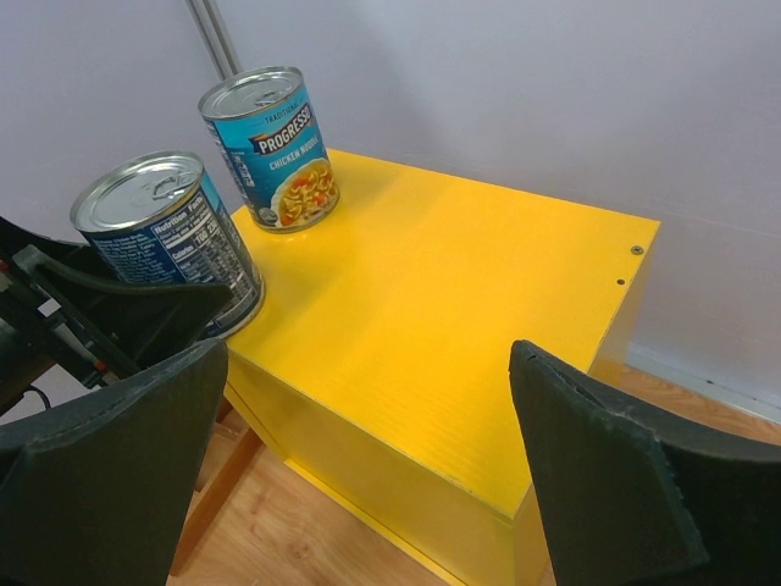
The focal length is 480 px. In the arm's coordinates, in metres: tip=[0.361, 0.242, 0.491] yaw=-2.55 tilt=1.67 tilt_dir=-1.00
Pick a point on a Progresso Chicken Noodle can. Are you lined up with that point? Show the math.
Progresso Chicken Noodle can: at (259, 116)
Going straight down, the gripper lands at: (422, 510)
Gap right in the image ≈ -0.090 m
Gap up in the image ≈ 0.240 m
Image right, in the arm's axes = (cos(yaw), sin(yaw)) = (cos(-2.55), sin(-2.55)) = (-0.830, -0.558)
Image up, in the arm's axes = (-sin(yaw), cos(yaw)) = (0.558, -0.830)
Move = gap right * image right + gap up * image up = -0.090 * (-0.830, -0.558) + 0.240 * (0.558, -0.830) = (0.209, -0.149) m
Goal = tip + move = (0.361, 0.242) + (0.209, -0.149) = (0.570, 0.093) m
Distance to move = sqrt(0.209^2 + (-0.149)^2) = 0.257 m
Lined up (within 0.02 m)? 0.257 >= 0.02, so no
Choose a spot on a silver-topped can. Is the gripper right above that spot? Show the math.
Silver-topped can: at (153, 216)
Going straight down, the gripper lands at: (422, 510)
Gap right in the image ≈ -0.132 m
Gap up in the image ≈ 0.130 m
Image right, in the arm's axes = (cos(yaw), sin(yaw)) = (cos(-2.55), sin(-2.55)) = (-0.830, -0.558)
Image up, in the arm's axes = (-sin(yaw), cos(yaw)) = (0.558, -0.830)
Move = gap right * image right + gap up * image up = -0.132 * (-0.830, -0.558) + 0.130 * (0.558, -0.830) = (0.182, -0.034) m
Goal = tip + move = (0.361, 0.242) + (0.182, -0.034) = (0.543, 0.208) m
Distance to move = sqrt(0.182^2 + (-0.034)^2) = 0.185 m
Lined up (within 0.02 m)? 0.185 >= 0.02, so no
